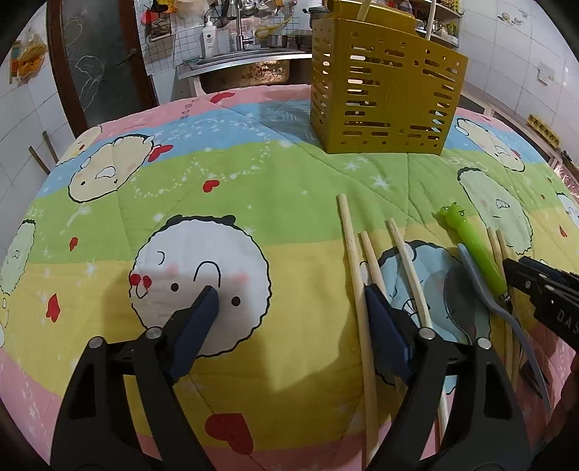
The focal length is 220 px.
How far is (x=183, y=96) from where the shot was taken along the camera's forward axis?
112.6cm

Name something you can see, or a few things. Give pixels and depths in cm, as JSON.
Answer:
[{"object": "colourful cartoon-printed quilt", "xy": [253, 188], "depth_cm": 16.8}, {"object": "grey spoon", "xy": [457, 300], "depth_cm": 10.6}, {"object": "yellow slotted plastic utensil holder", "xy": [383, 97], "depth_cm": 16.1}, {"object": "frog-headed green utensil", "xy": [477, 250], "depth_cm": 11.8}]

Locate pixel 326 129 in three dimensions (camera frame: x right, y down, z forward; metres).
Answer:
(0.034, -0.094, 0.191)

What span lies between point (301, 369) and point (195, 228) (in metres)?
0.111

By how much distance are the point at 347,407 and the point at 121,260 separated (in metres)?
0.168

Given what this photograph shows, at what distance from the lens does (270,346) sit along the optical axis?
0.328ft

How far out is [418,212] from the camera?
15.2 cm

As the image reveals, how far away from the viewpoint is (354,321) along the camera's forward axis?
10.7 cm

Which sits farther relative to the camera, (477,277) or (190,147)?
(190,147)

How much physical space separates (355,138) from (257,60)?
82.9 cm

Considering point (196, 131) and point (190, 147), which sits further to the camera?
point (196, 131)

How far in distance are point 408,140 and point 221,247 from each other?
8.23 inches

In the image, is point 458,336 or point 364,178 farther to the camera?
point 364,178

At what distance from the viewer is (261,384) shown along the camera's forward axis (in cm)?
8.8

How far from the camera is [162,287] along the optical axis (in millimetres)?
118

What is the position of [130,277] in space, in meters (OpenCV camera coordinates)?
(-0.107, 0.031, 0.120)

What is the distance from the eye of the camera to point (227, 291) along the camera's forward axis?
11.8 cm

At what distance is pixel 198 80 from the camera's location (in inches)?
28.45
